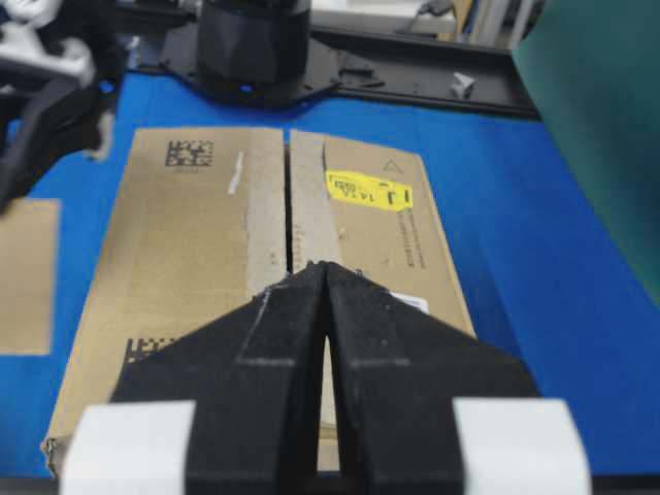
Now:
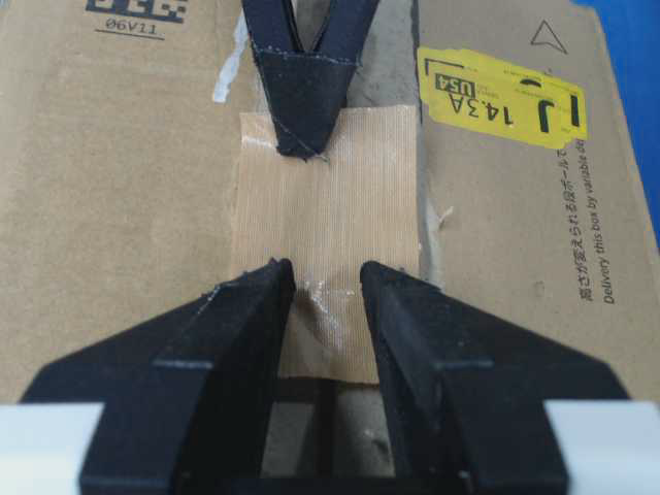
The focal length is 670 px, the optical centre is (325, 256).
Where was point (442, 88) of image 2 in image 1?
[338, 186]
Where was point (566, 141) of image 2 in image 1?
[402, 208]
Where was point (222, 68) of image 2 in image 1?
[231, 180]
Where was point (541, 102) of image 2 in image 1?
[389, 192]
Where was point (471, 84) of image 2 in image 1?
[353, 185]
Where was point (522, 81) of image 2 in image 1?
[379, 184]
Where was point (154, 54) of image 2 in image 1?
[198, 178]
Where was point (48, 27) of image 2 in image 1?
[148, 171]
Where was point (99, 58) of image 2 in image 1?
[173, 181]
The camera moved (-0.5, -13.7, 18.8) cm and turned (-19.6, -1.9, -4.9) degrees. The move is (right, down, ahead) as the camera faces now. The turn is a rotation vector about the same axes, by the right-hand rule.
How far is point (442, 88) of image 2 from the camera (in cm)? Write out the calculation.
In image 1: (338, 186)
Lens distortion: small
With the camera's turn undone = (338, 186) rotated by (19.6, 1.9, 4.9) degrees = (380, -62)
Parallax in y = -62 - 88 = -150 px
Pixels from centre = -62 - 256 = -318 px
Depth = (focal length * move down - pixels from centre * move ahead) / parallax = (670 * (-13.7) - (-318) * 18.8) / (-150) = (-9179 - (-5978.4)) / (-150) = -3200.6 / (-150) = 21.3 cm
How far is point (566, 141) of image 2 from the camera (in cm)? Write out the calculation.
In image 1: (402, 208)
Lens distortion: small
With the camera's turn undone = (402, 208) rotated by (19.6, 1.9, 4.9) degrees = (447, -30)
Parallax in y = -30 - 141 = -171 px
Pixels from centre = -30 - 256 = -286 px
Depth = (focal length * move down - pixels from centre * move ahead) / parallax = (670 * (-13.7) - (-286) * 18.8) / (-171) = (-9179 - (-5376.8)) / (-171) = -3802.2 / (-171) = 22.2 cm
